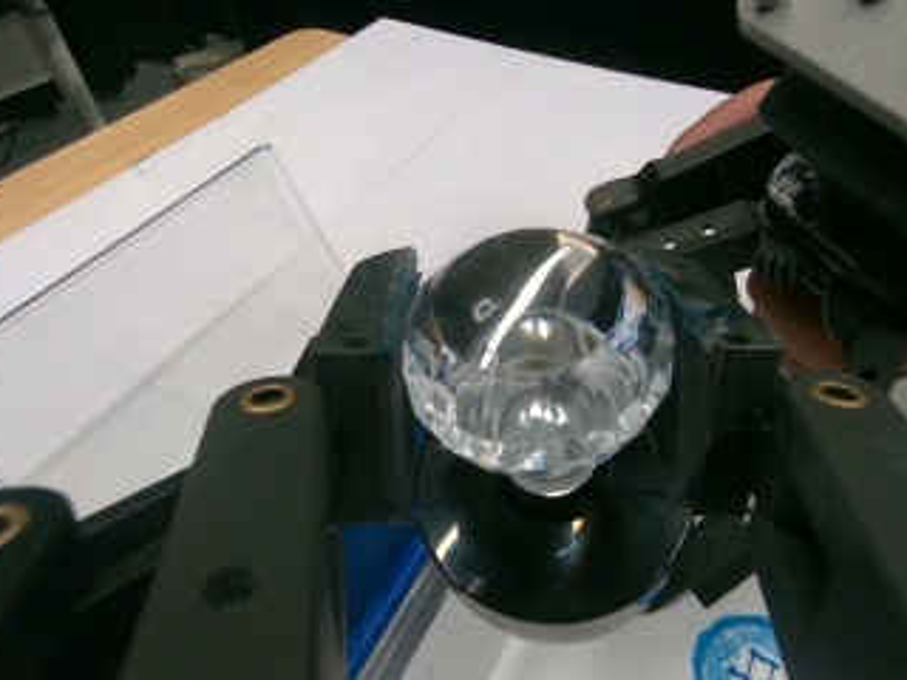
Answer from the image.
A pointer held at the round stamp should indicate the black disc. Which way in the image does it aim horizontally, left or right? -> Left
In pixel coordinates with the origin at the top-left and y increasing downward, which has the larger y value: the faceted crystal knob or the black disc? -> The black disc
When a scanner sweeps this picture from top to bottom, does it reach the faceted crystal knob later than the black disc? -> No
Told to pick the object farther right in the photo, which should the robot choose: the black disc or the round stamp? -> The round stamp
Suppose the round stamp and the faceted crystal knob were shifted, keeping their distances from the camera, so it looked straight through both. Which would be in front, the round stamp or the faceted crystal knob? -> The faceted crystal knob
